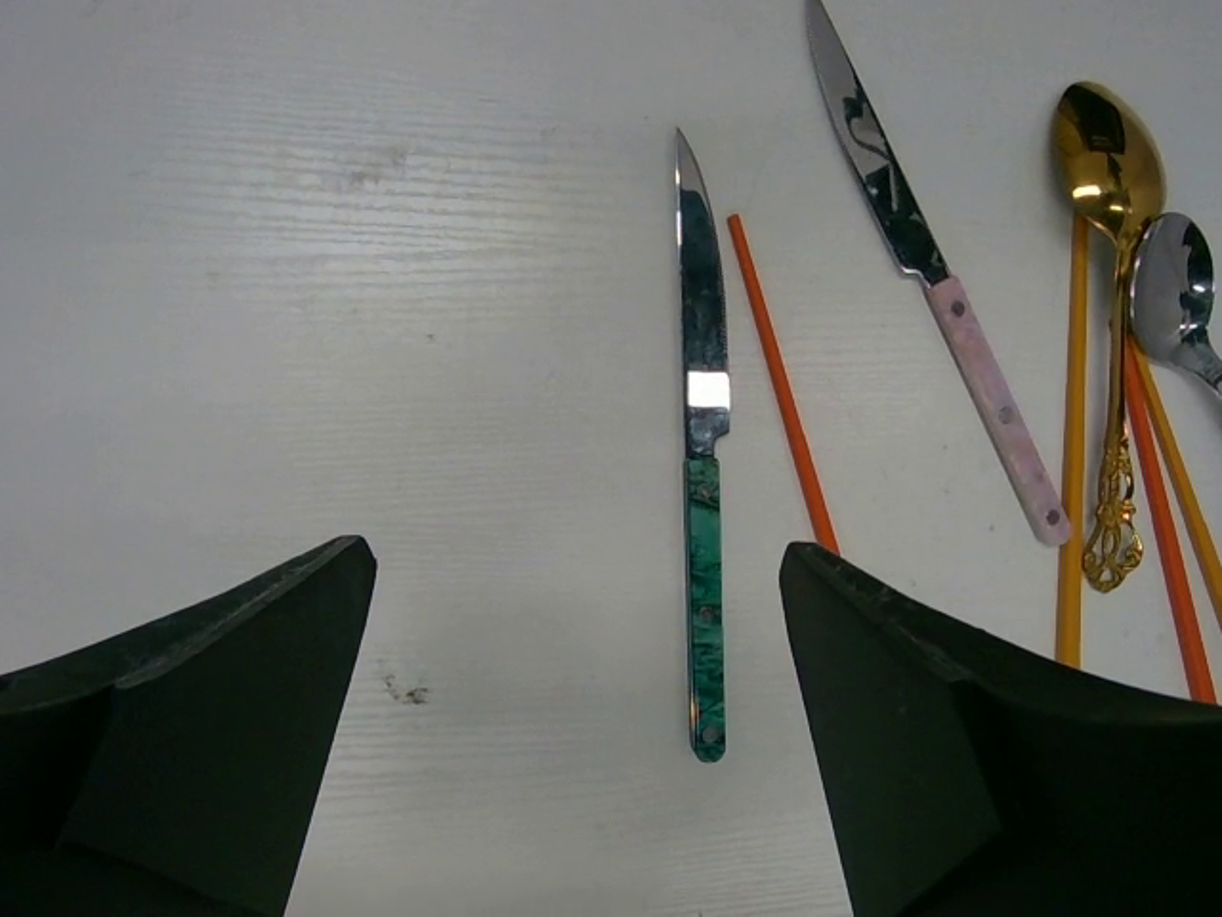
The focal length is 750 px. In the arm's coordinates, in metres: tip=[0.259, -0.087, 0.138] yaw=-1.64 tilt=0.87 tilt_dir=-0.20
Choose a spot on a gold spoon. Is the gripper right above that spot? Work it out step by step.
Gold spoon: at (1108, 172)
Spot straight below the gripper: (535, 508)
Offset right in the picture ~ 0.215 m
Offset up in the picture ~ 0.128 m
Picture right, in the arm's axes = (cos(yaw), sin(yaw)) = (cos(-1.64), sin(-1.64)) = (-0.069, -0.998)
Picture up, in the arm's axes = (-sin(yaw), cos(yaw)) = (0.998, -0.069)
Move = offset right * picture right + offset up * picture up = 0.215 * (-0.069, -0.998) + 0.128 * (0.998, -0.069) = (0.113, -0.223) m
New position = tip + move = (0.259, -0.087) + (0.113, -0.223) = (0.372, -0.310) m
Length of the move = sqrt(0.113**2 + (-0.223)**2) = 0.250 m
Lined up (within 0.02 m)? 0.250 >= 0.02, so no
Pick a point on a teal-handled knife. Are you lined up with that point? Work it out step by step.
Teal-handled knife: at (705, 497)
Spot straight below the gripper: (535, 508)
Offset right in the picture ~ 0.062 m
Offset up in the picture ~ 0.004 m
Picture right, in the arm's axes = (cos(yaw), sin(yaw)) = (cos(-1.64), sin(-1.64)) = (-0.069, -0.998)
Picture up, in the arm's axes = (-sin(yaw), cos(yaw)) = (0.998, -0.069)
Move = offset right * picture right + offset up * picture up = 0.062 * (-0.069, -0.998) + 0.004 * (0.998, -0.069) = (0.000, -0.062) m
New position = tip + move = (0.259, -0.087) + (0.000, -0.062) = (0.259, -0.149) m
Length of the move = sqrt(0.000**2 + (-0.062)**2) = 0.062 m
Lined up (within 0.02 m)? 0.062 >= 0.02, so no
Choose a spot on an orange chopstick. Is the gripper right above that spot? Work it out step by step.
Orange chopstick: at (779, 383)
Spot straight below the gripper: (535, 508)
Offset right in the picture ~ 0.091 m
Offset up in the picture ~ 0.047 m
Picture right, in the arm's axes = (cos(yaw), sin(yaw)) = (cos(-1.64), sin(-1.64)) = (-0.069, -0.998)
Picture up, in the arm's axes = (-sin(yaw), cos(yaw)) = (0.998, -0.069)
Move = offset right * picture right + offset up * picture up = 0.091 * (-0.069, -0.998) + 0.047 * (0.998, -0.069) = (0.041, -0.094) m
New position = tip + move = (0.259, -0.087) + (0.041, -0.094) = (0.300, -0.181) m
Length of the move = sqrt(0.041**2 + (-0.094)**2) = 0.103 m
Lined up (within 0.02 m)? 0.103 >= 0.02, so no
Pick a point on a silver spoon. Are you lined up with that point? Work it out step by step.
Silver spoon: at (1184, 287)
Spot straight below the gripper: (535, 508)
Offset right in the picture ~ 0.238 m
Offset up in the picture ~ 0.084 m
Picture right, in the arm's axes = (cos(yaw), sin(yaw)) = (cos(-1.64), sin(-1.64)) = (-0.069, -0.998)
Picture up, in the arm's axes = (-sin(yaw), cos(yaw)) = (0.998, -0.069)
Move = offset right * picture right + offset up * picture up = 0.238 * (-0.069, -0.998) + 0.084 * (0.998, -0.069) = (0.067, -0.243) m
New position = tip + move = (0.259, -0.087) + (0.067, -0.243) = (0.326, -0.330) m
Length of the move = sqrt(0.067**2 + (-0.243)**2) = 0.252 m
Lined up (within 0.02 m)? 0.252 >= 0.02, so no
